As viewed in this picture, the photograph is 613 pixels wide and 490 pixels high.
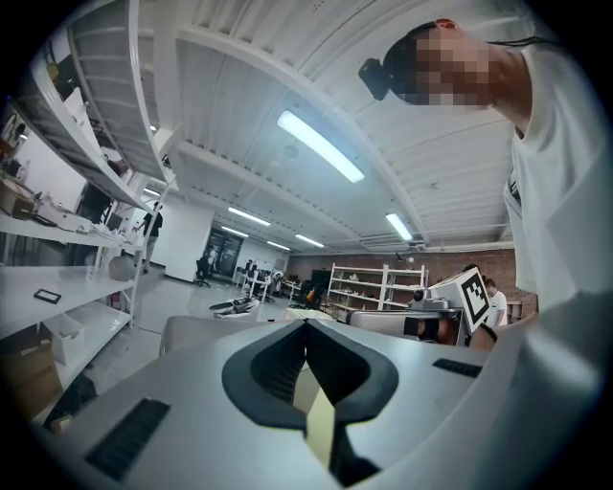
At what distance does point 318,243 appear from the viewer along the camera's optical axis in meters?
5.121

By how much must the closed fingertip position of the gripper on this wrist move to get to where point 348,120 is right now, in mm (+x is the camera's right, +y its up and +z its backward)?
(460, 1455, -1133)

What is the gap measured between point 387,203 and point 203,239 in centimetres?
589.2

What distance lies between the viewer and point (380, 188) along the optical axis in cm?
231.3

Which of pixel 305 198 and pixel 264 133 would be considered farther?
pixel 305 198

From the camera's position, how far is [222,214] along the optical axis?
16.058ft

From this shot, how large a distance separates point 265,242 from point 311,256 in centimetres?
198.2

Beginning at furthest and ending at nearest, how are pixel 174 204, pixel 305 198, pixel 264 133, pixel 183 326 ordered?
1. pixel 174 204
2. pixel 305 198
3. pixel 264 133
4. pixel 183 326

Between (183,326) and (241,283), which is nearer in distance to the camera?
(183,326)

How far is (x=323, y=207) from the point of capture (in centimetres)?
348.8

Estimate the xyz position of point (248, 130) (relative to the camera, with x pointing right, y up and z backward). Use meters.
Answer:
(-0.828, 1.736, -1.709)

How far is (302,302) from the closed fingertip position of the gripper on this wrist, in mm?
5620

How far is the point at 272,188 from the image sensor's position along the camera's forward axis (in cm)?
292.6

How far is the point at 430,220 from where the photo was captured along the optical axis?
8.744 ft

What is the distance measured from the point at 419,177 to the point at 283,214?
11.526 ft

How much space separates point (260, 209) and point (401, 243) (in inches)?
171.94

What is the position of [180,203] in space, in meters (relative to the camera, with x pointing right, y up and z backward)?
(-4.540, 1.656, -4.227)

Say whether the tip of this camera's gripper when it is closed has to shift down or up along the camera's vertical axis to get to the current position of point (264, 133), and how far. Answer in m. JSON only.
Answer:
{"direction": "up", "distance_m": 1.721}

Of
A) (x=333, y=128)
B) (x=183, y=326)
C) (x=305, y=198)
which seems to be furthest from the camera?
(x=305, y=198)

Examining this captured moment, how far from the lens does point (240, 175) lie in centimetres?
253.3

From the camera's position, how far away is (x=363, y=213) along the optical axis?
10.821 ft

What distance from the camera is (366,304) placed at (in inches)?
162.61

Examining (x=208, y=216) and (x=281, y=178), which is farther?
(x=208, y=216)

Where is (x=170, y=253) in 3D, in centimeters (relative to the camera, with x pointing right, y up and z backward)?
(-483.4, -16.2, -410.4)

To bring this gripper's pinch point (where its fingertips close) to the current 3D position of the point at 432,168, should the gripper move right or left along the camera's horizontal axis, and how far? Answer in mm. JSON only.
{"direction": "right", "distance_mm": 1821}

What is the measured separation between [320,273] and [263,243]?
8.311ft

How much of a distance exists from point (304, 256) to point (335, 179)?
4258 mm
